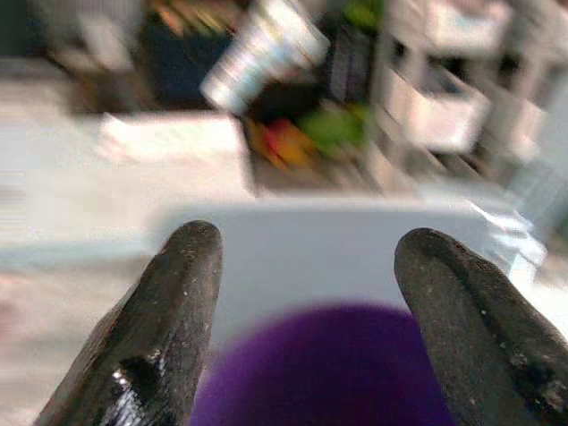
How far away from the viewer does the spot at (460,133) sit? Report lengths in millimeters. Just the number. 1149
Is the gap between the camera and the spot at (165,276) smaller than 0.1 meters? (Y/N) Y.
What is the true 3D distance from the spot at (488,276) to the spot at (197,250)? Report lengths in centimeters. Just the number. 6.0
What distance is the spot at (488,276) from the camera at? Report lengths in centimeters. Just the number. 7.1
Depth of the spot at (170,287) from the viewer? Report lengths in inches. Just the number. 2.7
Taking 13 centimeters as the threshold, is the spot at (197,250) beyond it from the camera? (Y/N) N.
